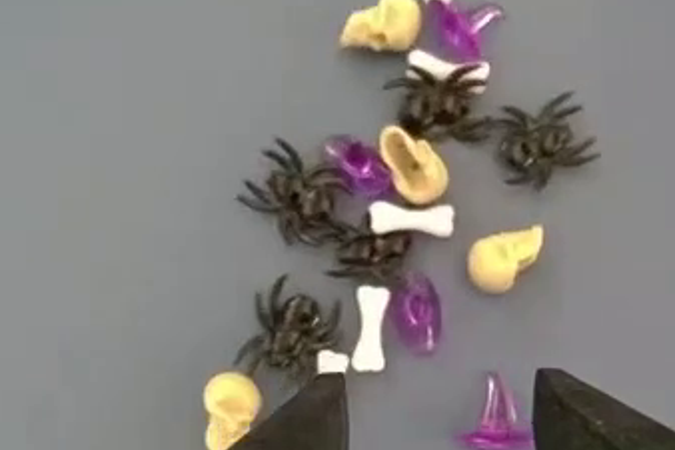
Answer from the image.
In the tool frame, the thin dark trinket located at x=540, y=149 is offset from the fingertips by 3.9 cm to the right, 3.1 cm up and 10.4 cm forward.
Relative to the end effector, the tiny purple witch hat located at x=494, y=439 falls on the right.
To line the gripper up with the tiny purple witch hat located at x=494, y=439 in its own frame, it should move 2.3 cm to the right and 4.4 cm down.
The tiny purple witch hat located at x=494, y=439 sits 18.3 cm from the camera.
